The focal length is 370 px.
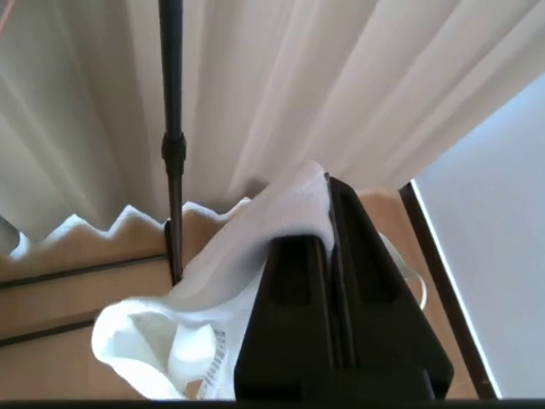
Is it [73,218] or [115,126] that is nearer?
[115,126]

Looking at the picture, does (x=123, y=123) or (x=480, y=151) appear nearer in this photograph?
(x=123, y=123)

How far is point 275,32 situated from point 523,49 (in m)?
0.59

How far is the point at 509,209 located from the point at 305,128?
682 millimetres

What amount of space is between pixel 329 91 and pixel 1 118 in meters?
0.64

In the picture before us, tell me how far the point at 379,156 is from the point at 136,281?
0.87 meters

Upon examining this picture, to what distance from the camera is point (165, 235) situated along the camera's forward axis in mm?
1240

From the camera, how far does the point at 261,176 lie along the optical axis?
1.16 metres

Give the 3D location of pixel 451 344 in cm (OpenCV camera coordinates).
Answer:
(65.5, 51.3, 129.3)

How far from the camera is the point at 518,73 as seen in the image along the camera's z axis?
864 millimetres

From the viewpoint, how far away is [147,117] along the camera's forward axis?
71.1 cm

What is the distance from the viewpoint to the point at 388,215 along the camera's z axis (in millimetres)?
1445

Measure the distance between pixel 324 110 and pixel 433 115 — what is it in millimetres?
360

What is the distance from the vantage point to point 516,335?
3.530 feet

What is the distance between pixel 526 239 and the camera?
40.17 inches

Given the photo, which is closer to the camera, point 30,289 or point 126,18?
point 126,18

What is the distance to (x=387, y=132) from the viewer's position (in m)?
1.03

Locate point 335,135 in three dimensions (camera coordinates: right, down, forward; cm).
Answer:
(17.3, -18.6, 98.4)

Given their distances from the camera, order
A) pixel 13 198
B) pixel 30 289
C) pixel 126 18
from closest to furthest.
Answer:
1. pixel 126 18
2. pixel 13 198
3. pixel 30 289

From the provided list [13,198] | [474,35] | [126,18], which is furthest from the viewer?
[13,198]

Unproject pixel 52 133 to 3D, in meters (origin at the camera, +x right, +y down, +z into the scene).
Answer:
(-0.409, -0.133, 0.701)

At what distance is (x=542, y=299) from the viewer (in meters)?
0.99

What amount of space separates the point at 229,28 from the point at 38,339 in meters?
0.99
